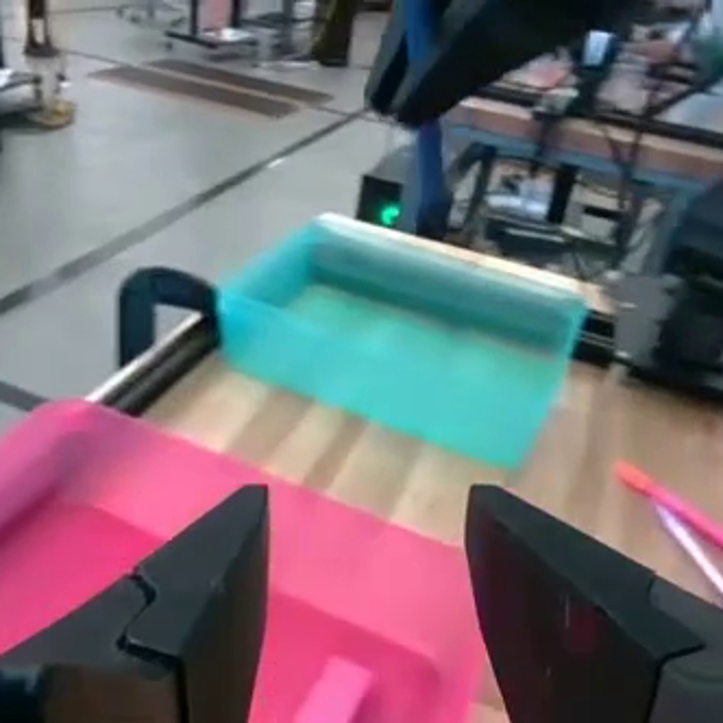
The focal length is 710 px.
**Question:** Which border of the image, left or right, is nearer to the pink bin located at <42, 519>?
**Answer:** left

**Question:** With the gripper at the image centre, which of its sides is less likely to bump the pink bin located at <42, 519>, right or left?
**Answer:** right

